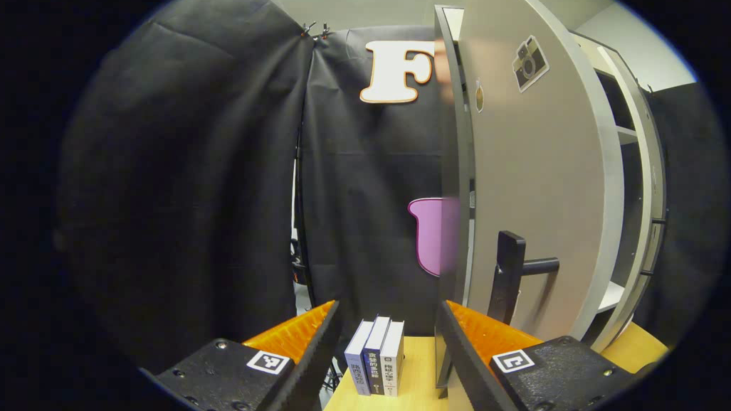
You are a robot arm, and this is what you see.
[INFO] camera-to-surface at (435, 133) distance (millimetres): 629
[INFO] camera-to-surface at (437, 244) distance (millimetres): 663
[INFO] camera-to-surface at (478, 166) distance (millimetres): 280
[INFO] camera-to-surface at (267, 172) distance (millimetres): 572
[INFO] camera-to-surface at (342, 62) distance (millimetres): 654
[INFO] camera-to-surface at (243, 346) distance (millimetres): 68
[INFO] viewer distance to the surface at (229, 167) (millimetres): 459
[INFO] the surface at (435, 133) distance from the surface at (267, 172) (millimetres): 498
